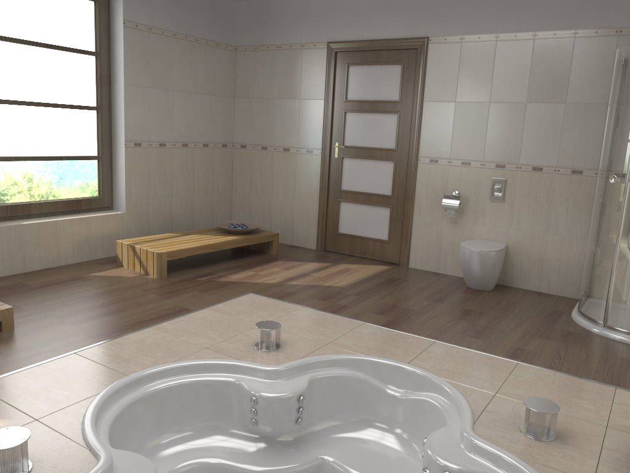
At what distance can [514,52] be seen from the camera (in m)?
4.53

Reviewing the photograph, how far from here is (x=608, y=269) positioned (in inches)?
144

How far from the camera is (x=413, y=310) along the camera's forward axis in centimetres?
400

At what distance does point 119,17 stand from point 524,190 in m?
3.87

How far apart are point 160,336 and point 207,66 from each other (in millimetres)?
3492

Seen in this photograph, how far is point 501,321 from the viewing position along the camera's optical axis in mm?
3846

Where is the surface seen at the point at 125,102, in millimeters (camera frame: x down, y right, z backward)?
(-1226, -1739, -5000)

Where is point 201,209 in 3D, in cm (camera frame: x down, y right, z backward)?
(-30, -125, -603)

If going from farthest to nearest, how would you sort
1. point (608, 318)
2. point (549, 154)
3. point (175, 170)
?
1. point (175, 170)
2. point (549, 154)
3. point (608, 318)

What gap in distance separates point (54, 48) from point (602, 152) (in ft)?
14.3

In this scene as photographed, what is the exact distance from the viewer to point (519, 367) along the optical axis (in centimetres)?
307

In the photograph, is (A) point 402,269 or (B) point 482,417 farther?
(A) point 402,269

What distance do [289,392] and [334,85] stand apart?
3609 mm

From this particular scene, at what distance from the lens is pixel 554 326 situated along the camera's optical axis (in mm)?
3805

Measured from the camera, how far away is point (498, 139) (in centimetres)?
469

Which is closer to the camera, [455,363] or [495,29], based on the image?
[455,363]

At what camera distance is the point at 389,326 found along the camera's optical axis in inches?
143

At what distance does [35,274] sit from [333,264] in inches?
101

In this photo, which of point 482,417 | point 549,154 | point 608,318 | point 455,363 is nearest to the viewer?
point 482,417

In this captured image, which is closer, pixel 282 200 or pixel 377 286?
pixel 377 286

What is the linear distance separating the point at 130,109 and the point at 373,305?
9.55 ft

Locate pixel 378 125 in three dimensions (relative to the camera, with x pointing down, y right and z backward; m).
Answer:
(-1.08, 0.62, -5.32)

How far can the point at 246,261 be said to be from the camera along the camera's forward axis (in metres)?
5.20
